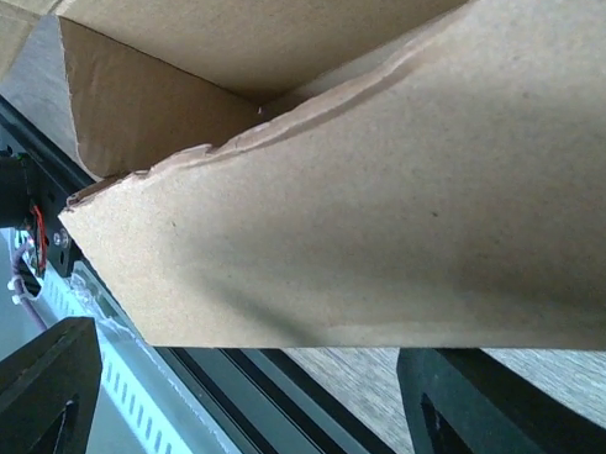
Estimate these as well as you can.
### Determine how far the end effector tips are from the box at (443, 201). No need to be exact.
5 cm

